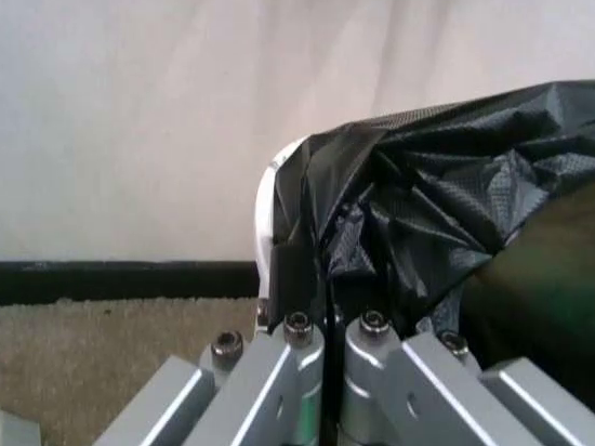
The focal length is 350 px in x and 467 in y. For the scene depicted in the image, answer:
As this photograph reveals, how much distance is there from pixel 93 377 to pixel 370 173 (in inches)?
16.33

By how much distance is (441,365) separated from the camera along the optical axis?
73mm

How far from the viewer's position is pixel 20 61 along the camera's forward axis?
12.64 inches

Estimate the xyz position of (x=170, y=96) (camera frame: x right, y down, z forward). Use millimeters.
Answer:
(-138, -102, 376)

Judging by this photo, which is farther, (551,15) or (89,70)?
(551,15)

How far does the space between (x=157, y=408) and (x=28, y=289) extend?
18.78 inches

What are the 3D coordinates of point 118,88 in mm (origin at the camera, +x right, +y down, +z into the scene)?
(-186, -105, 357)

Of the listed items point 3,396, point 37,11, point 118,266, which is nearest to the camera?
point 37,11

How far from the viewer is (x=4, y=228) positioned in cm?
39.1

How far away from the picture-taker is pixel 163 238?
456 mm

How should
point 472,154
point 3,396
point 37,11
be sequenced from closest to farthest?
point 472,154 → point 37,11 → point 3,396

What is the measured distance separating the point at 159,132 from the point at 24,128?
5.23 inches

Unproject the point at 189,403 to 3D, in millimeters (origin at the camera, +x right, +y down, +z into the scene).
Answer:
(-23, 28, 72)

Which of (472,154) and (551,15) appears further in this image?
(551,15)

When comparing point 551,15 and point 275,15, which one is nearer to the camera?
point 275,15

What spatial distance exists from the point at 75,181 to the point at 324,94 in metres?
0.299

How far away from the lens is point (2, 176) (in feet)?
1.196

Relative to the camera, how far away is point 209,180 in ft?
1.431

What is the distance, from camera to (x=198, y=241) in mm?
474

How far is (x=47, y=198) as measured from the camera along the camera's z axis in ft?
1.275

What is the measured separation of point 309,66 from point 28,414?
421mm

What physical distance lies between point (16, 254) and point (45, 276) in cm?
3.7

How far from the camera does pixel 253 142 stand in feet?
1.407
